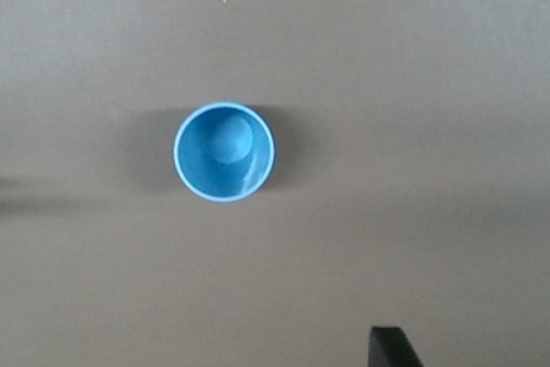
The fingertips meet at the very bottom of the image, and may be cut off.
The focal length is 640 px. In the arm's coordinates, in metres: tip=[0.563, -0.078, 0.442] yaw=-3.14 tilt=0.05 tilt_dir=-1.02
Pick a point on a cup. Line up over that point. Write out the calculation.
Cup: pixel (225, 154)
Spot straight below the gripper: (225, 170)
Gap right in the picture ≈ -0.001 m
Gap up in the picture ≈ 0.012 m
Picture right, in the arm's axes = (cos(yaw), sin(yaw)) = (cos(-3.14), sin(-3.14)) = (-1.000, -0.002)
Picture up, in the arm's axes = (-sin(yaw), cos(yaw)) = (0.002, -1.000)
Move = gap right * picture right + gap up * picture up = -0.001 * (-1.000, -0.002) + 0.012 * (0.002, -1.000) = (0.001, -0.012) m
New position = tip + move = (0.563, -0.078) + (0.001, -0.012) = (0.564, -0.090) m
Length of the move = sqrt(0.001^2 + (-0.012)^2) = 0.012 m
Already lined up (within 0.02 m)? 0.012 < 0.02, so yes
